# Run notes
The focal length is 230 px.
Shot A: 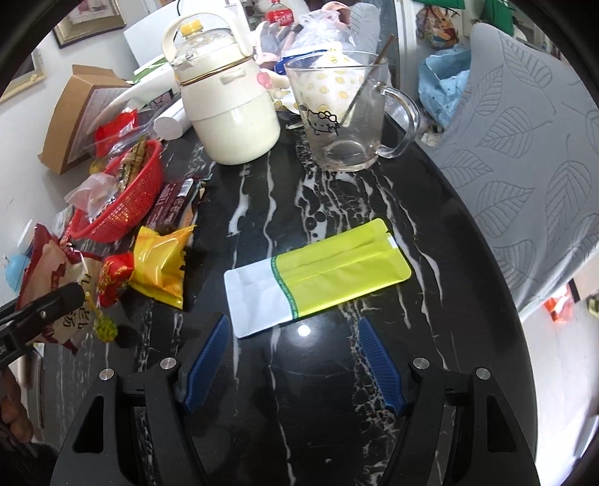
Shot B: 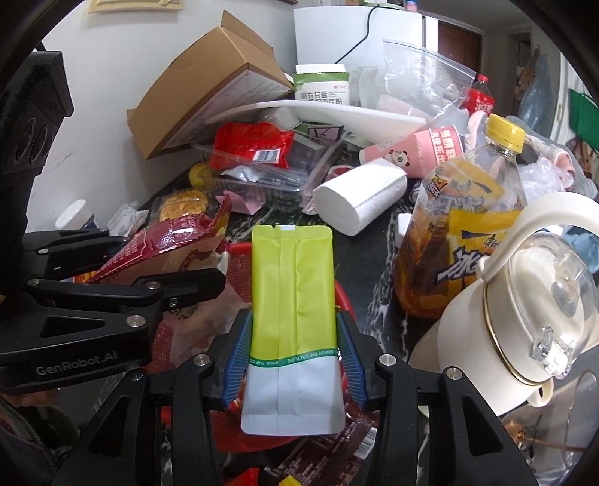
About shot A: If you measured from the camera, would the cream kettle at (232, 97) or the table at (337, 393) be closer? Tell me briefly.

The table, I think.

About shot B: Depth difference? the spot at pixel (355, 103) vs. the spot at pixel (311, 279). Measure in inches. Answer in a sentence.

That's about 12.0 inches.

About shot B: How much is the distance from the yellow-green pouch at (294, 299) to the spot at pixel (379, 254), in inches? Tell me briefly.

approx 7.3 inches

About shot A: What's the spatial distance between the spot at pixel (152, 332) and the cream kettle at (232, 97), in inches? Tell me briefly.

approx 9.0 inches

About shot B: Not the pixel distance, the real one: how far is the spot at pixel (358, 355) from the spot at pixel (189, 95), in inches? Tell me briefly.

13.5 inches

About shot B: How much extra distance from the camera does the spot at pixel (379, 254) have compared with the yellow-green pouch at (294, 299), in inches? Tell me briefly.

5.9 inches.

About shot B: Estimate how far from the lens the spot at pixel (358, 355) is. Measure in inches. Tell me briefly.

3.2 inches.

